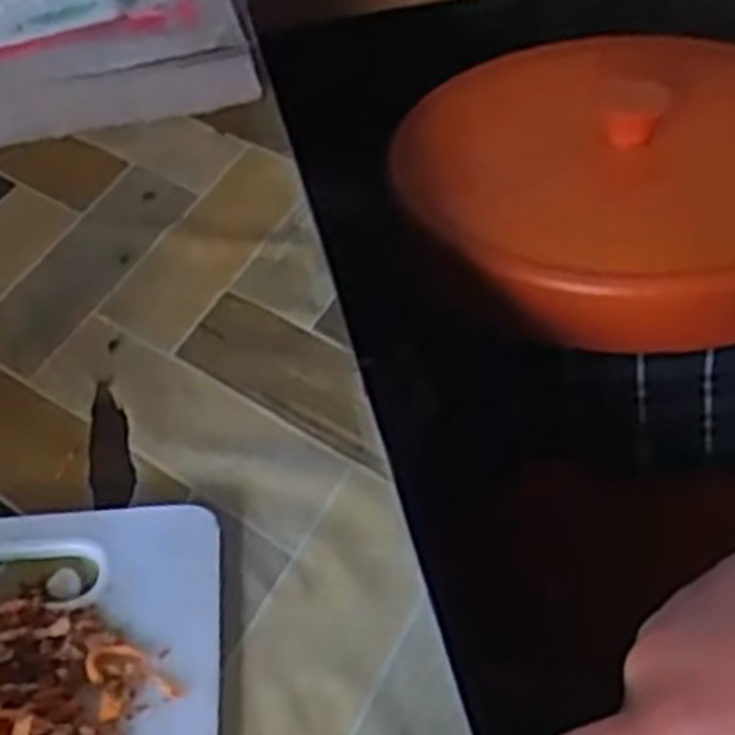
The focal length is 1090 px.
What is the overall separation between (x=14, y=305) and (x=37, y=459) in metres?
0.105

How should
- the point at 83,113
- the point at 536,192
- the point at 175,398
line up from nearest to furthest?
the point at 175,398, the point at 83,113, the point at 536,192

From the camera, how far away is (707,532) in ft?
2.573

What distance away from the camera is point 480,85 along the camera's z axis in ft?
2.841

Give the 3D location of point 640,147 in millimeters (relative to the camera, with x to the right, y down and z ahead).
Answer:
(183, -148, 759)

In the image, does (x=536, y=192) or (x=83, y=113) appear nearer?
(x=83, y=113)

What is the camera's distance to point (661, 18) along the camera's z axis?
119.5 cm

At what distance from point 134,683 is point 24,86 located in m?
0.408

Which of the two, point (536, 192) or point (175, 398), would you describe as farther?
point (536, 192)

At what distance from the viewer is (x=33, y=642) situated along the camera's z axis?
392 millimetres

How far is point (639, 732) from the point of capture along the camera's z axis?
0.298m

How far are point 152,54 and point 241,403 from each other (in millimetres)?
268

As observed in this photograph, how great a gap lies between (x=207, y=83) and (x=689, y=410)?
0.362 meters

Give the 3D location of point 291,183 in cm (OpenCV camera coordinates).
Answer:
(-4.4, -10.4, 61.7)

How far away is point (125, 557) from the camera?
42.4 cm

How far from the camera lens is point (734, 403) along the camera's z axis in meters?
0.697

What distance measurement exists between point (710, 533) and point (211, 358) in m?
0.430

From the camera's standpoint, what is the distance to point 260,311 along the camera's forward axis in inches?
21.37

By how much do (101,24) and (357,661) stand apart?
46.3cm

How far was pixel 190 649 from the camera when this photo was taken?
398 millimetres

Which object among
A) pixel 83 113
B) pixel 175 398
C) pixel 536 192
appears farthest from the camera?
pixel 536 192

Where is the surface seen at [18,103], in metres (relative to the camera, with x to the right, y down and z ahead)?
(-0.212, -0.160, 0.649)

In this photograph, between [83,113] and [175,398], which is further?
[83,113]
